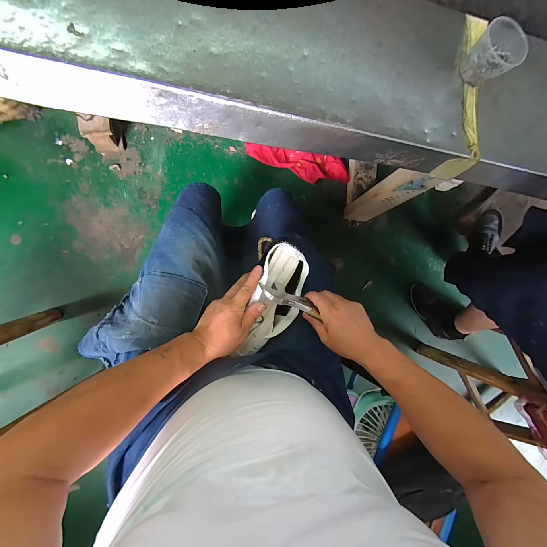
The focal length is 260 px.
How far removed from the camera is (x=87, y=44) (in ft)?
0.98

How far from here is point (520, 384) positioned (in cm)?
78.7

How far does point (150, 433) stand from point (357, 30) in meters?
0.62

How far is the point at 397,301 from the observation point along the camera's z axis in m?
1.09

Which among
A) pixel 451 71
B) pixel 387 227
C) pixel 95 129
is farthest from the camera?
pixel 387 227

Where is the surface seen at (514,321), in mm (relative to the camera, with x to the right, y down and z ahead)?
(632, 125, 679)

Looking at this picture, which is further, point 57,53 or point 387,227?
point 387,227

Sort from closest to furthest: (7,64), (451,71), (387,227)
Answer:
1. (7,64)
2. (451,71)
3. (387,227)

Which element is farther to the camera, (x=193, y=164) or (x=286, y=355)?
(x=193, y=164)

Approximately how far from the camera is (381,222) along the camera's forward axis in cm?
109.1

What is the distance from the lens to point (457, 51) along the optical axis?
0.38 metres

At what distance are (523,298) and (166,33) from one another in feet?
2.98

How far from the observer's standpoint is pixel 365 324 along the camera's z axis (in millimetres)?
408

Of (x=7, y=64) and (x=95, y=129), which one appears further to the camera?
(x=95, y=129)

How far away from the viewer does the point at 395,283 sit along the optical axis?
1.09m

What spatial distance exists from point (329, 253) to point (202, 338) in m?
0.80

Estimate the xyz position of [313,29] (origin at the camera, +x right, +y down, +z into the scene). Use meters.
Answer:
(0.054, -0.325, 0.345)

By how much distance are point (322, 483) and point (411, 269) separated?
1036mm

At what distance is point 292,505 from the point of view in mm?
218

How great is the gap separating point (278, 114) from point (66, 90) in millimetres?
255

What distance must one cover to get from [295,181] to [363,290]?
1.717ft

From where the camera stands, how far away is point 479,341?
113.6 cm

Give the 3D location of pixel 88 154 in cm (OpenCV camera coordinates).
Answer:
(-67.3, -43.1, 94.0)
